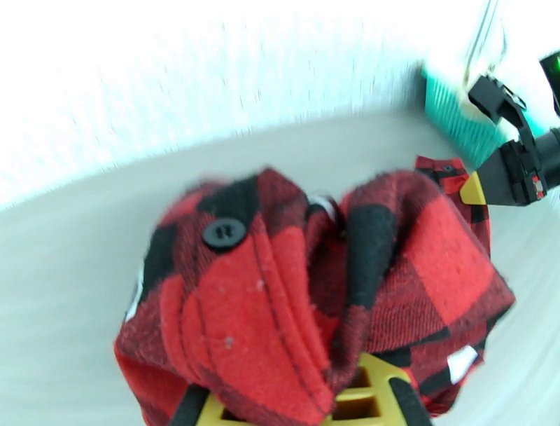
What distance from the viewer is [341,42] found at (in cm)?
43.9

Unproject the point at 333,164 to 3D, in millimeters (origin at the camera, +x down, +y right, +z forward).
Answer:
(-68, 69, 458)

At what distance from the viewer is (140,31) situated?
28.5 cm

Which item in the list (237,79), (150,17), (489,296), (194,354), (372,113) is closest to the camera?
(194,354)

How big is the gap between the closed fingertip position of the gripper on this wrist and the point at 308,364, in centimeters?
4.2

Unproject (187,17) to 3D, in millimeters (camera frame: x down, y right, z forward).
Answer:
(-248, -134, 304)

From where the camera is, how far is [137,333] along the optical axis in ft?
0.212

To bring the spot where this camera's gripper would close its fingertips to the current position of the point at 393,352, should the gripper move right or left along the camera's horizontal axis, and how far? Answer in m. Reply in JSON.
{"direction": "right", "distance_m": 0.027}

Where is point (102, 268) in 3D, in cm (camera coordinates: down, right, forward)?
(7.2, -22.1, 28.5)

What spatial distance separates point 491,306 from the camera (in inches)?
3.05

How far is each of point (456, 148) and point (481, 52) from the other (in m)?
0.310

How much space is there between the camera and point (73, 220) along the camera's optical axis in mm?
320

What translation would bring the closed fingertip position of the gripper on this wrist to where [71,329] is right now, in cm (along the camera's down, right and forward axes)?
(8.6, -24.3, 13.7)

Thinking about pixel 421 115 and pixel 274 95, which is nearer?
pixel 274 95

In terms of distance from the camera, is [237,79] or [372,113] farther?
[372,113]

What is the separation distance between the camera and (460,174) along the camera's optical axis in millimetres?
300

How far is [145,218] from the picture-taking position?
1.122 ft

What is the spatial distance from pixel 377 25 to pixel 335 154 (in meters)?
0.259

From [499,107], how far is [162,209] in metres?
0.420

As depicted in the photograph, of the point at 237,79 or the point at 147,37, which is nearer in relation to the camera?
the point at 147,37

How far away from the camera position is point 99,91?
31.3 cm

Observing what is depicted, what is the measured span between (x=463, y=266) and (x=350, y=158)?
408 mm

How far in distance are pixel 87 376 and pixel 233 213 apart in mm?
285

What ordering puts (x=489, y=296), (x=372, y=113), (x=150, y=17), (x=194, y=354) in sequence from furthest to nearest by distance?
1. (x=372, y=113)
2. (x=150, y=17)
3. (x=489, y=296)
4. (x=194, y=354)

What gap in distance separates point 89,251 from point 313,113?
0.443 meters

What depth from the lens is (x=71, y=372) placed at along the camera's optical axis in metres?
0.196

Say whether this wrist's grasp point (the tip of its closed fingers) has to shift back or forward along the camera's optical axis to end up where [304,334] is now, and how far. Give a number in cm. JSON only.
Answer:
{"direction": "back", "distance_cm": 3.4}
